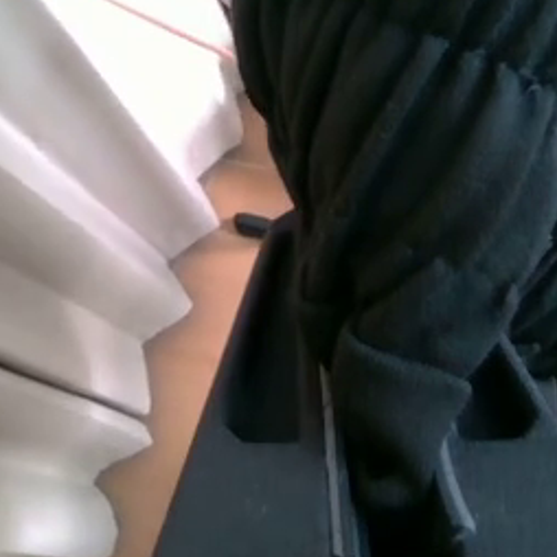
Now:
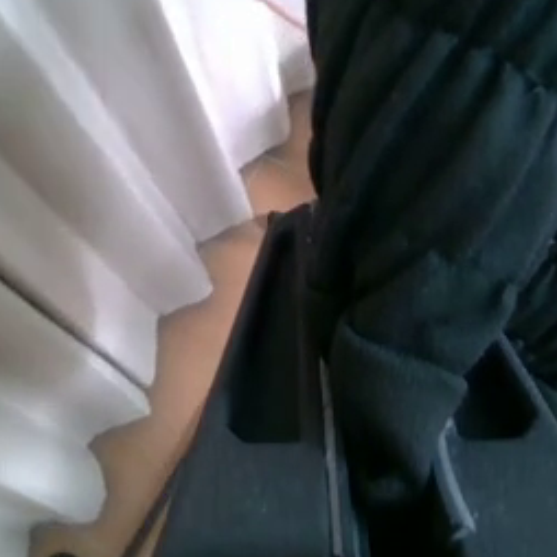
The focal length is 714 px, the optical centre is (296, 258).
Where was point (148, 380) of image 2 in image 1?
[143, 408]
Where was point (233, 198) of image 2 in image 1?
[196, 210]
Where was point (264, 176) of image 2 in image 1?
[224, 179]
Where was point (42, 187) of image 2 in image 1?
out of view
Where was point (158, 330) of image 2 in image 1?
[146, 355]
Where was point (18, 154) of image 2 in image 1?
out of view
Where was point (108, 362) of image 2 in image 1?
[102, 402]
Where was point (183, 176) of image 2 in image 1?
[136, 200]
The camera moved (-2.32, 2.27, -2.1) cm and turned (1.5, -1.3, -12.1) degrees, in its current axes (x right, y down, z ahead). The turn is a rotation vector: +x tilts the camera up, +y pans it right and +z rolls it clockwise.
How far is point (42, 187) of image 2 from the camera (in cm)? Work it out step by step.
Same point in image 1: out of view, so can't triangulate
Estimated depth ≈ 94.0 cm
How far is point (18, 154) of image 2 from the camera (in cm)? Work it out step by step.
Same point in image 1: out of view, so can't triangulate
Estimated depth ≈ 86.9 cm
